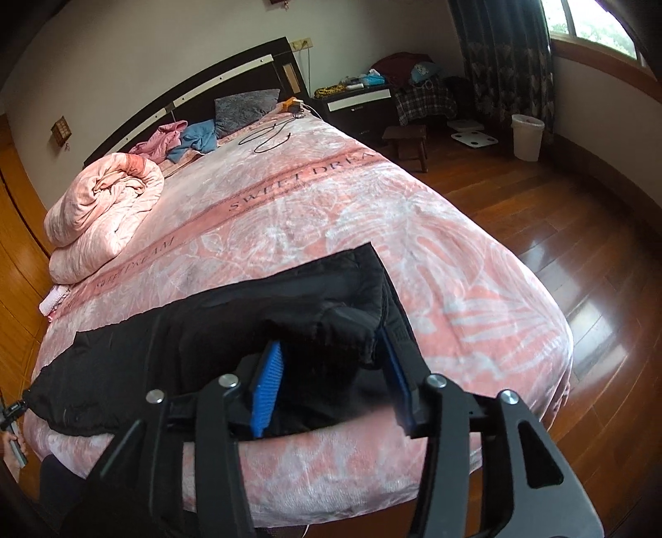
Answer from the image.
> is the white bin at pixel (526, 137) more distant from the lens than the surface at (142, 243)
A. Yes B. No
A
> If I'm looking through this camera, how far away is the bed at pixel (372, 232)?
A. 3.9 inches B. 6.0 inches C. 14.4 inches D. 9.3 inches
C
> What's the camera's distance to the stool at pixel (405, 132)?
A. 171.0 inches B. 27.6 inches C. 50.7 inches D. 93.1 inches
C
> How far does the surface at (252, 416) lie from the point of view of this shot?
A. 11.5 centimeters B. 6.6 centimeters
B
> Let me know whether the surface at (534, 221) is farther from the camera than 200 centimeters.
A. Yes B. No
B
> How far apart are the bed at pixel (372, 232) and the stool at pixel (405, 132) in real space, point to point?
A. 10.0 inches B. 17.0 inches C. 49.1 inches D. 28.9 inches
C
